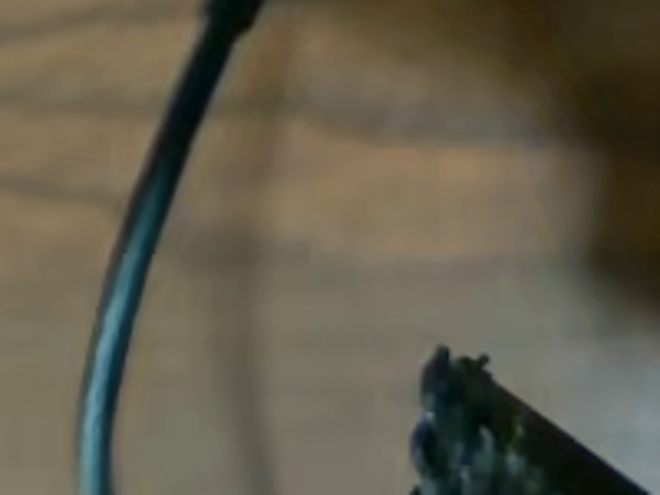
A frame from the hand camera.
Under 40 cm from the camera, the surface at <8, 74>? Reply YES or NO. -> YES.
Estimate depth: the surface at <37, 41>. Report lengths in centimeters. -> 16.1 cm.
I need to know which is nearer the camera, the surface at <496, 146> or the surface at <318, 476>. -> The surface at <496, 146>.
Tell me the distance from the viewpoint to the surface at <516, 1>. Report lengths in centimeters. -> 11.1 cm.
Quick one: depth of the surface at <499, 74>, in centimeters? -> 11.5 cm.
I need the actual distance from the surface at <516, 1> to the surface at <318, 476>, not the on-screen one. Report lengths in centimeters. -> 7.1 cm.
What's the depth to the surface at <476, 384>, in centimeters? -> 9.5 cm.
